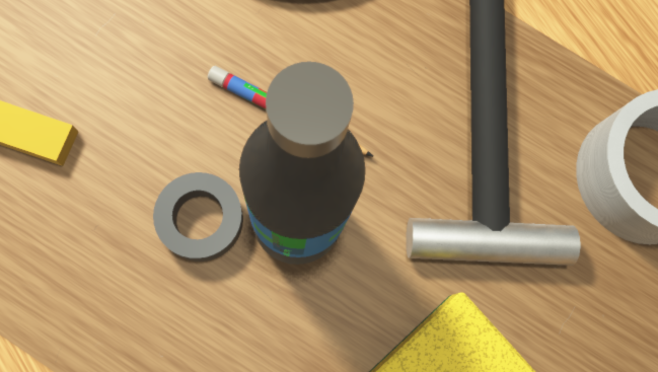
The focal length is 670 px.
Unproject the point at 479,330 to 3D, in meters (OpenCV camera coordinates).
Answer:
(0.093, 0.090, 0.418)

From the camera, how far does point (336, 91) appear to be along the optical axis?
0.23 m

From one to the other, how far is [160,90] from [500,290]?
26.9cm

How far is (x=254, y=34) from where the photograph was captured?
1.582 feet

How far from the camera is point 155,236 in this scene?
17.56 inches

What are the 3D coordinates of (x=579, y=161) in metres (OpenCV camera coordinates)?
(0.176, -0.017, 0.471)

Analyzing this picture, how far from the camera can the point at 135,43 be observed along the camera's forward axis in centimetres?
47.5

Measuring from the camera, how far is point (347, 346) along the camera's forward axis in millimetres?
438

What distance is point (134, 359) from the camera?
0.43 metres

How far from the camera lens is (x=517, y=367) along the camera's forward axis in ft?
1.36

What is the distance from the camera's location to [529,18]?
501 mm

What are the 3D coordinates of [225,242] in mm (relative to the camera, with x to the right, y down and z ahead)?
(-65, 36, 429)

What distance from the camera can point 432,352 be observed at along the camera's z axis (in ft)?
1.35
